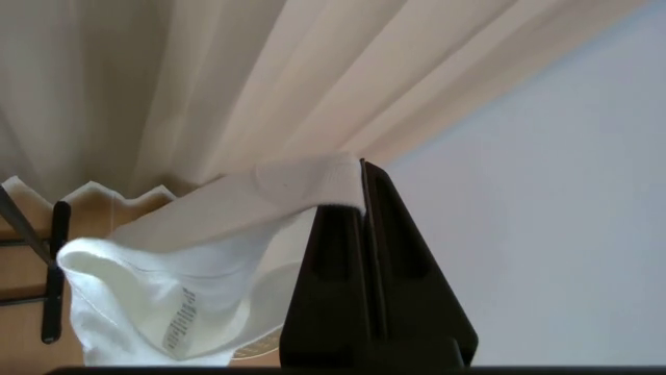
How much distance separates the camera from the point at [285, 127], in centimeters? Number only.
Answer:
91.6
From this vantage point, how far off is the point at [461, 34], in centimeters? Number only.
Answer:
63.4
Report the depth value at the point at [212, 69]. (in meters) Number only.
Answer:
0.641
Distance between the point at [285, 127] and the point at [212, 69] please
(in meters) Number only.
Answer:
0.301
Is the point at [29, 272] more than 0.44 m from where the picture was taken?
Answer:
yes
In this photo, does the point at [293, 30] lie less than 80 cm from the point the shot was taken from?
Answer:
yes
